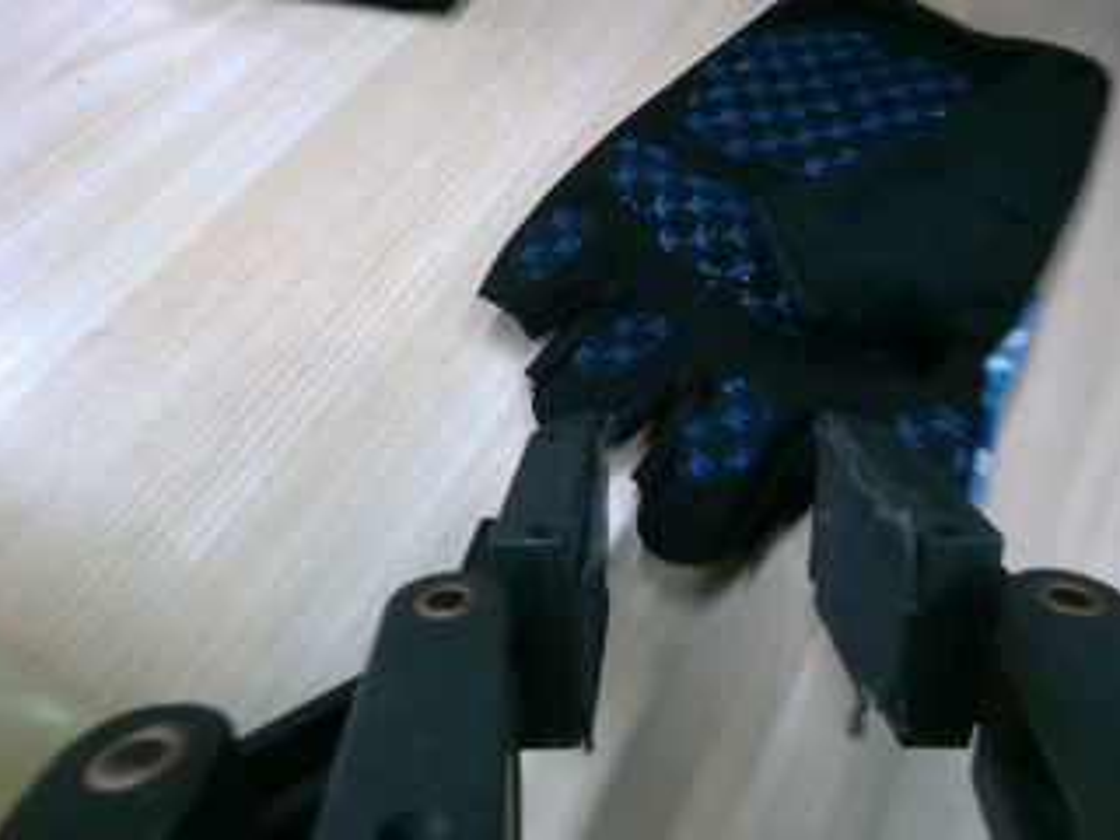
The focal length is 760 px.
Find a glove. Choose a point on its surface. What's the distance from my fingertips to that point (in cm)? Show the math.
Where the fingertips would meet: at (716, 470), depth ≈ 11.4 cm
Glove: at (778, 257), depth ≈ 12.3 cm
Forward = object depth - fingertip depth = 12.3 - 11.4 = 0.9 cm
Right of the fingertips ≈ 1.1 cm
Down from the fingertips ≈ -3.4 cm
Straight-line distance = sqrt(forward^2 + right^2 + down^2) = sqrt(0.9^2 + 1.1^2 + (-3.4)^2) = 3.7 cm
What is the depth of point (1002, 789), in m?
0.07
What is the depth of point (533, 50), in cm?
17.9
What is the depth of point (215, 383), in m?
0.14
